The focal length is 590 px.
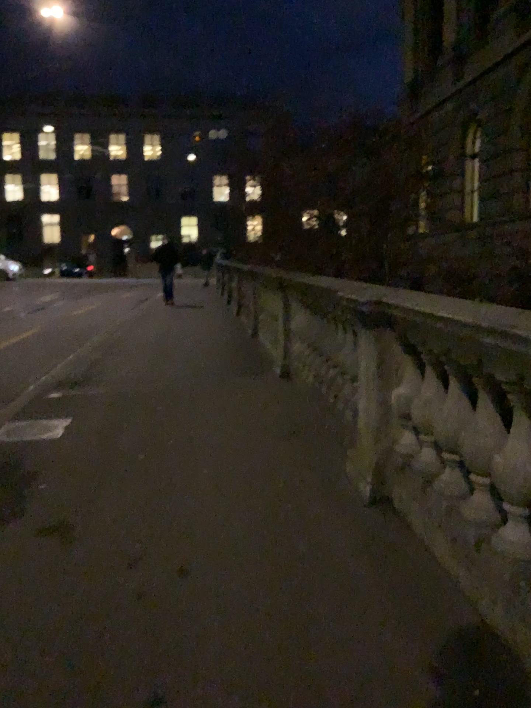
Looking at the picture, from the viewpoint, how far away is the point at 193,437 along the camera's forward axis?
4262 millimetres

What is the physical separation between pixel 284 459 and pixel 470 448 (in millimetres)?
1653

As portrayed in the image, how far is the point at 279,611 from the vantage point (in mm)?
2148

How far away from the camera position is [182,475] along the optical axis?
3.54 metres

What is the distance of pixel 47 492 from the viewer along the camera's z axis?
3.38m

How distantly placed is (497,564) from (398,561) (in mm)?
520

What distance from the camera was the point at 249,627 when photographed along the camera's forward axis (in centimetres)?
207

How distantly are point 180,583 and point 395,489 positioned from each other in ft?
3.81

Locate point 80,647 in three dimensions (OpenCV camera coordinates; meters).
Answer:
(-0.62, 1.02, 2.00)

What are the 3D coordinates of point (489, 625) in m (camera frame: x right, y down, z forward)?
(0.74, 0.91, 1.94)

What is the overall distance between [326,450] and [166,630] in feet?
6.38

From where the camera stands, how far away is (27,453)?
13.4 feet

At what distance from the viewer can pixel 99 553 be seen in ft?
8.68

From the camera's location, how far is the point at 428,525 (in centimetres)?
249

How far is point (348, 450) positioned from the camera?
3496mm

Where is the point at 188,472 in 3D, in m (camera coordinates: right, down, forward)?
(-0.46, 0.76, 3.58)

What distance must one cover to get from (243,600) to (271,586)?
0.13 m
